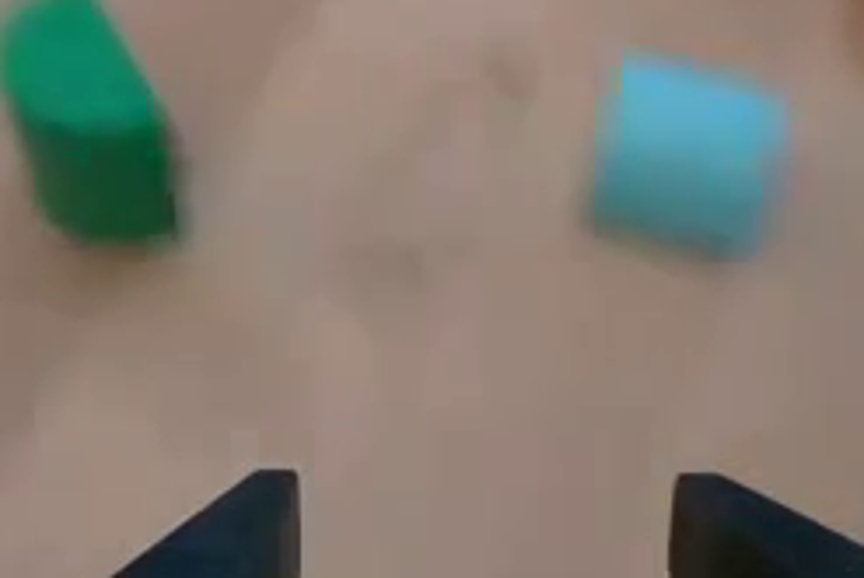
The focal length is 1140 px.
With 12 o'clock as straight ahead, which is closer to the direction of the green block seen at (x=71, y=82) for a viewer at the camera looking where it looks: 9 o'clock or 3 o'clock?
9 o'clock.
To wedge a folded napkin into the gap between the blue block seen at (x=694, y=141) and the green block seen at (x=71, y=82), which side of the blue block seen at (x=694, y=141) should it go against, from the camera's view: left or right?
Left.
